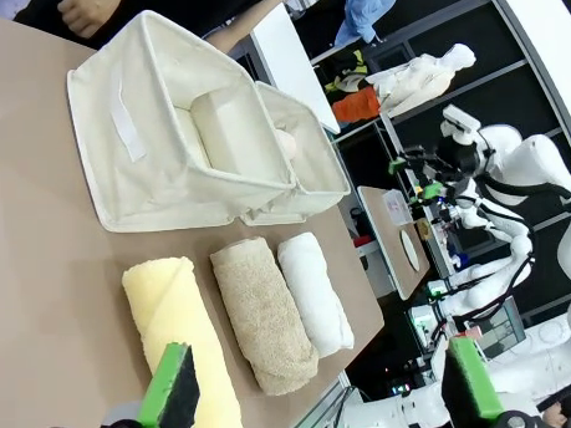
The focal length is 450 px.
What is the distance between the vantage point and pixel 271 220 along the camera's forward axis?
832 mm

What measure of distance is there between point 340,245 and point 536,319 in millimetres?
3811

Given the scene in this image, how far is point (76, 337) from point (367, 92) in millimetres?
3126

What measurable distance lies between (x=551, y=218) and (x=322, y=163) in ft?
12.403

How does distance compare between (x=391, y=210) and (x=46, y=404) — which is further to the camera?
(x=391, y=210)

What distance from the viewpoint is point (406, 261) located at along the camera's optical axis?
240.9cm

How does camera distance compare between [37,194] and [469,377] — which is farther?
[37,194]

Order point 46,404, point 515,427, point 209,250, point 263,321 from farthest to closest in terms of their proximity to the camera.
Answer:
point 209,250 → point 263,321 → point 46,404 → point 515,427

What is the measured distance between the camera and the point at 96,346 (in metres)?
0.396

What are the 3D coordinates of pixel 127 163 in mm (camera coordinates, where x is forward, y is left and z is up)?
(458, 168, 54)

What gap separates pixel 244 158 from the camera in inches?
27.49

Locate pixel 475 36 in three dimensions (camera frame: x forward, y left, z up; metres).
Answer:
(3.816, -1.790, 1.709)

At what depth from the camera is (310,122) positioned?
983 millimetres

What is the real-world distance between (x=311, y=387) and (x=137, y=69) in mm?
554

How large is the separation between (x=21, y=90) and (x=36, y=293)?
227mm

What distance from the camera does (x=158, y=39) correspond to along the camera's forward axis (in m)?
0.521

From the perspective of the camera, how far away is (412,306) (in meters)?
2.115

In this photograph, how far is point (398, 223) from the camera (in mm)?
2633

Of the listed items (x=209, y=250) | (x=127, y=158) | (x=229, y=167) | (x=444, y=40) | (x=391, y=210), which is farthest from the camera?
(x=444, y=40)

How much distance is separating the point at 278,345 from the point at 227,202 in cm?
19.8

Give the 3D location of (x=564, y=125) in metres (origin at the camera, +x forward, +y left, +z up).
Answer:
(3.507, -2.518, 0.831)

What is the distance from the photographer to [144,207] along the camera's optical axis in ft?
1.540
